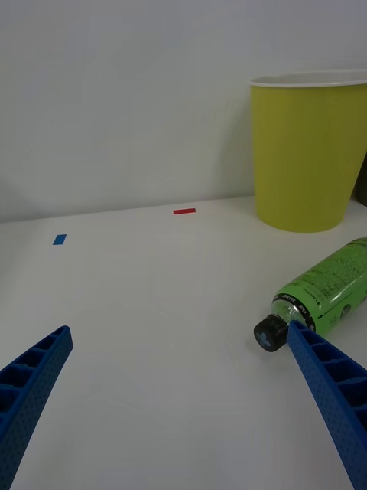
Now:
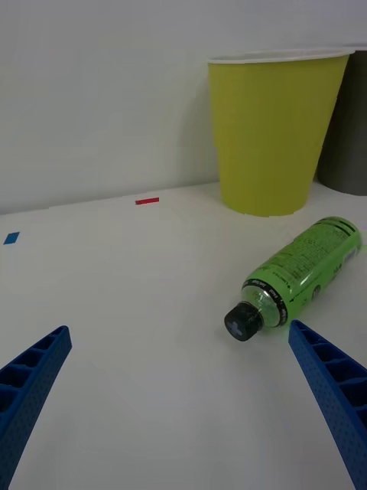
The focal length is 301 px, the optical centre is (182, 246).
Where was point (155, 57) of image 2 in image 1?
[200, 77]
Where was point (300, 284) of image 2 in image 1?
[330, 302]
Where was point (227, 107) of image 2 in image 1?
[267, 127]
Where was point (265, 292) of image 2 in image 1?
[295, 307]
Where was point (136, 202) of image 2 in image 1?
[173, 211]
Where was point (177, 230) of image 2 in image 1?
[211, 241]
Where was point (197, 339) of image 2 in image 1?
[226, 346]
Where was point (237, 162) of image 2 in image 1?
[274, 179]
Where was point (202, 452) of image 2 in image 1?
[227, 450]
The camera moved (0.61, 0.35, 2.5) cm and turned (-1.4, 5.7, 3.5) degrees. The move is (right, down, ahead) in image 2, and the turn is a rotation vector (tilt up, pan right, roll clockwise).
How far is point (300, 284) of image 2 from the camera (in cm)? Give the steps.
Same point in image 1: (330, 302)
Lens distortion: small
With the camera's turn undone = (330, 302) rotated by (1.4, -5.7, -3.5) degrees = (297, 284)
Shift in x = 297 - 300 = -3 px, too small to triangulate
Depth ≈ 28.9 cm
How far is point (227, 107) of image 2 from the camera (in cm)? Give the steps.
Same point in image 1: (267, 127)
Lens distortion: small
With the camera's turn undone = (267, 127) rotated by (1.4, -5.7, -3.5) degrees = (229, 117)
Shift in y = 117 - 107 = 10 px
Pixels from centre = 117 - 246 = -129 px
Depth = (focal length * move down - pixels from centre * move ahead) / shift = (301 * 0.35 - (-129) * 2.5) / 10 = (105.35 - (-322.5)) / 10 = 427.85 / 10 = 42.8 cm
